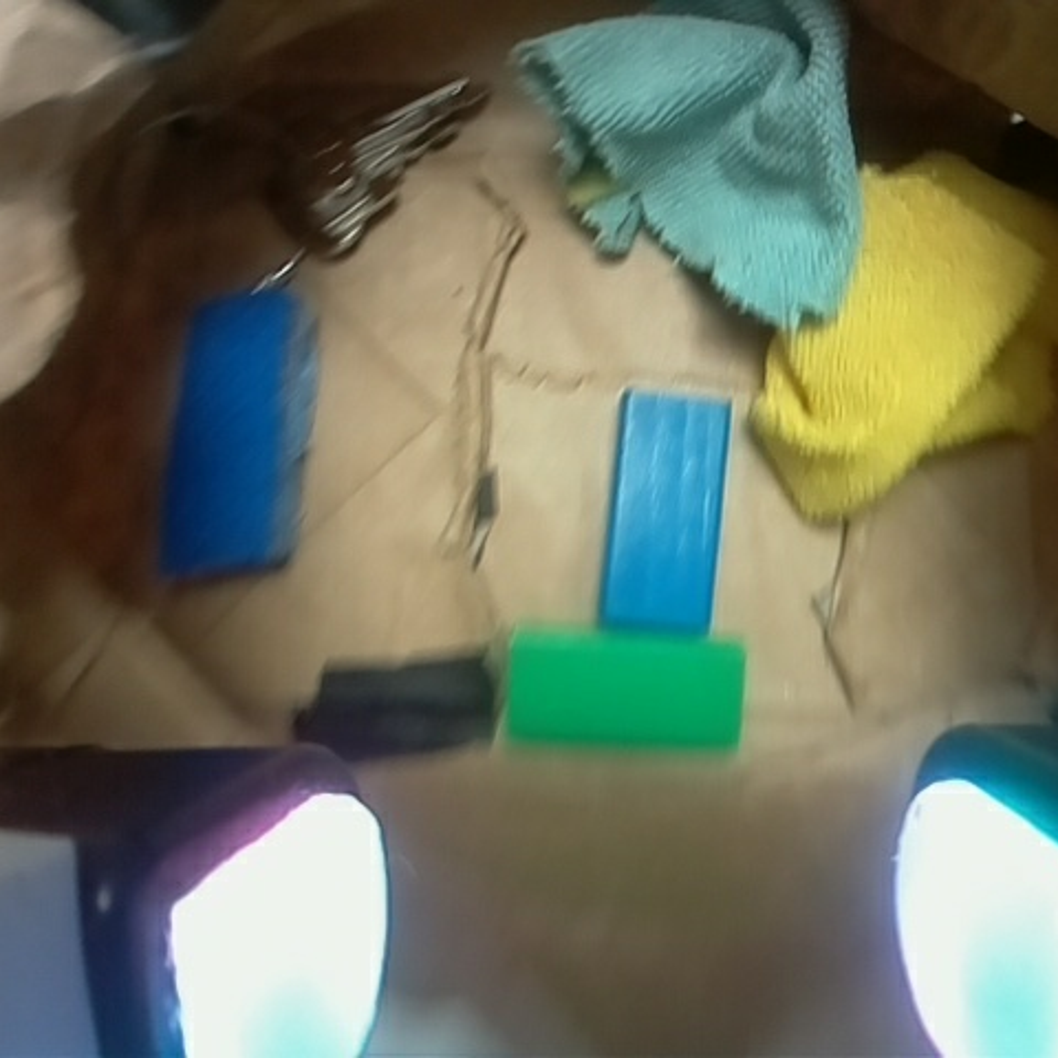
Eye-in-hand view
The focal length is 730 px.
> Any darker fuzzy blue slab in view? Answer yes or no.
Yes.
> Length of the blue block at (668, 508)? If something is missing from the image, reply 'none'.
Roughly 6.2 cm.
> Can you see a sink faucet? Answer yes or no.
No.
